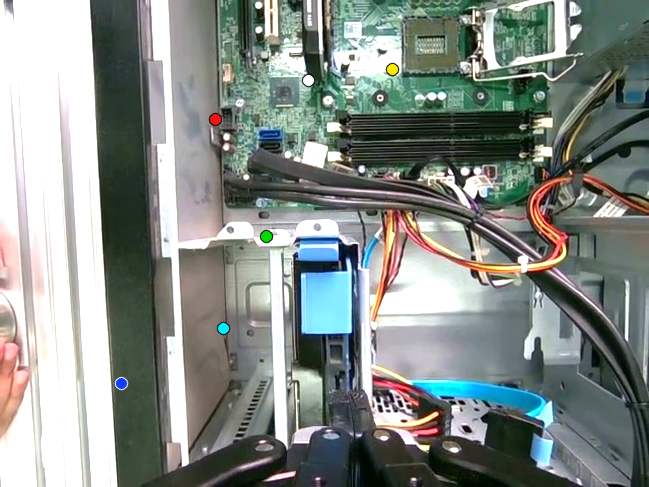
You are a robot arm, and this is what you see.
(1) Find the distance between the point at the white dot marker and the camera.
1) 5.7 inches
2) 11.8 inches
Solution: 2
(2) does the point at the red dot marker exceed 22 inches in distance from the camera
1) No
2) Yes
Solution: 1
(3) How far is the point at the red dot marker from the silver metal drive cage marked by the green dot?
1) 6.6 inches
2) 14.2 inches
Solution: 1
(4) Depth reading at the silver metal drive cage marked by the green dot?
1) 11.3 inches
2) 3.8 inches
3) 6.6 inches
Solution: 3
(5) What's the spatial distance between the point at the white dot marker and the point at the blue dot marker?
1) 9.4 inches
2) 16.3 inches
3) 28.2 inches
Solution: 1
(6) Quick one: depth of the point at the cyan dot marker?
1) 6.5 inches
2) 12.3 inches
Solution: 2
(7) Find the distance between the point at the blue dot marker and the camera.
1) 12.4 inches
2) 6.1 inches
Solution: 2
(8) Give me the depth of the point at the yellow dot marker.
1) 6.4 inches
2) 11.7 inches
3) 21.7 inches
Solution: 2
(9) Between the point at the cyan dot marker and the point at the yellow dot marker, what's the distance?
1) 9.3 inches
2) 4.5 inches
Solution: 1
